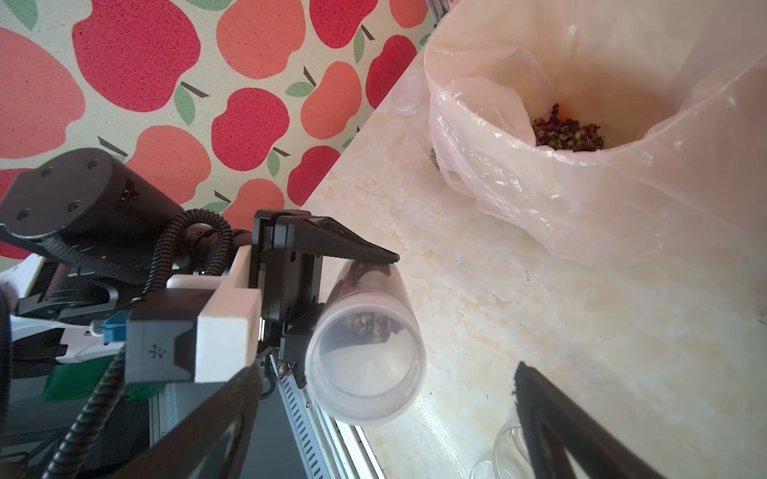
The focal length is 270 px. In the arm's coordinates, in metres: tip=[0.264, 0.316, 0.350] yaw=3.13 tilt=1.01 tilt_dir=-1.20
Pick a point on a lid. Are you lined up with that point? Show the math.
Lid: pixel (364, 373)
Spot straight below the gripper: (424, 380)
Offset right in the picture: about -0.027 m
Offset up in the picture: about 0.003 m
Picture right, in the arm's axes = (cos(yaw), sin(yaw)) = (cos(3.13), sin(3.13)) = (-1.000, 0.012)
Picture up, in the arm's axes = (-sin(yaw), cos(yaw)) = (-0.012, -1.000)
Move = offset right * picture right + offset up * picture up = -0.027 * (-1.000, 0.012) + 0.003 * (-0.012, -1.000) = (0.027, -0.003) m
New position = tip + move = (0.264, 0.316) + (0.027, -0.003) = (0.291, 0.313) m
Length of the move = sqrt(0.027^2 + (-0.003)^2) = 0.027 m
Lined up (within 0.02 m)? 0.027 >= 0.02, so no
